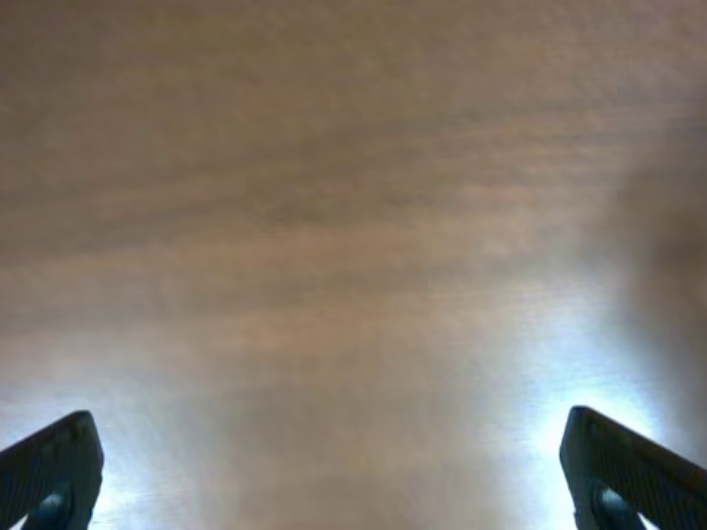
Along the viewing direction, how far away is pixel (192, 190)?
282 mm, roughly.
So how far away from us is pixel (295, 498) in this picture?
319 mm, roughly.
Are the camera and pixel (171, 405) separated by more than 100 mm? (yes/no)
yes
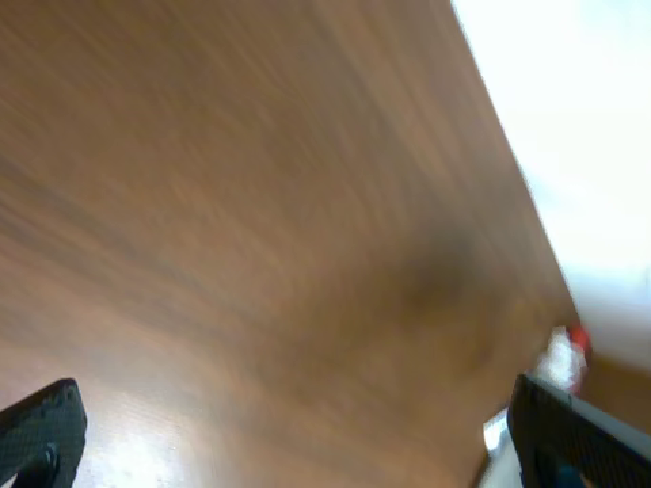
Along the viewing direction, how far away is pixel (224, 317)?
353 mm, roughly.
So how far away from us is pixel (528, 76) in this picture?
501 mm, roughly.
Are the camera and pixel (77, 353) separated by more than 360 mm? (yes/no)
no
